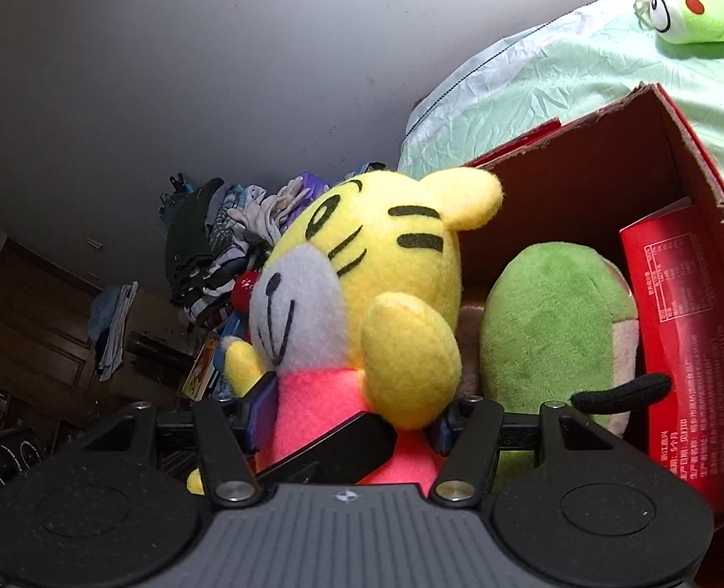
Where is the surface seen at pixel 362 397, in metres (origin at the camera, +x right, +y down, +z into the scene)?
(0.000, 0.034, 0.119)

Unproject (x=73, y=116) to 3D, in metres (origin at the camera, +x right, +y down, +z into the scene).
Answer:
(-0.753, -0.466, 0.681)

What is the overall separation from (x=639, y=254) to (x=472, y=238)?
0.315 feet

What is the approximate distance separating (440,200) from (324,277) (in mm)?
48

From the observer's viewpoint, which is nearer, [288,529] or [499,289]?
[288,529]

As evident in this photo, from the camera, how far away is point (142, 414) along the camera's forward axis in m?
0.079

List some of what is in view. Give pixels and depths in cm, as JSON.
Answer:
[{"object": "pale green bedsheet", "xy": [525, 79], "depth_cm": 35.3}, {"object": "red cardboard box", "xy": [601, 164], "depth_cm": 13.9}, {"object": "tiger plush", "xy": [375, 285], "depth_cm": 12.3}, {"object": "green plush", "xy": [551, 326], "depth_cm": 12.6}]

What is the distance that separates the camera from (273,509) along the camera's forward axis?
0.173ft

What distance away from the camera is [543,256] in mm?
141

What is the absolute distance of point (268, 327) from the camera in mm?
142

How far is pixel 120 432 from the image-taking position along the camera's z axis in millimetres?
71

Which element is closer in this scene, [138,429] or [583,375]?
[138,429]

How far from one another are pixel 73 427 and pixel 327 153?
2480 mm

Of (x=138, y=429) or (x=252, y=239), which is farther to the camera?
(x=252, y=239)

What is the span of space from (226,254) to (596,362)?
2.169 feet

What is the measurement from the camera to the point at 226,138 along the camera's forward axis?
2.364 feet

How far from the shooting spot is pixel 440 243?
0.127m

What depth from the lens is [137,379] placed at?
1011 mm
